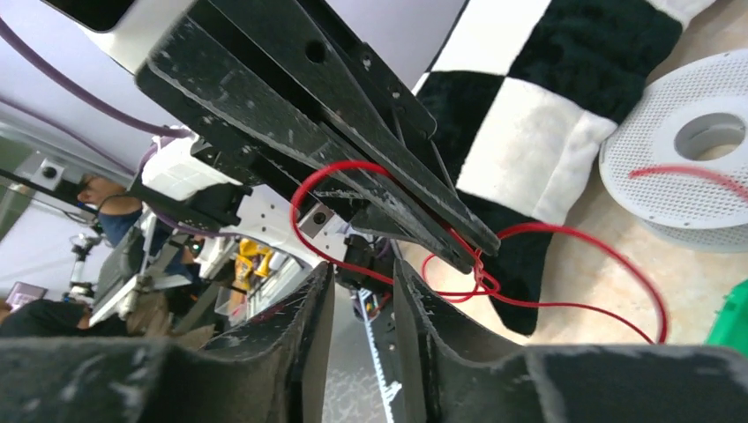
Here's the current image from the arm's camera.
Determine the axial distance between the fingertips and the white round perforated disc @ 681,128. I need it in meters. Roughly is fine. 0.25 m
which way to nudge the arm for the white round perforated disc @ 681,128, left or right right
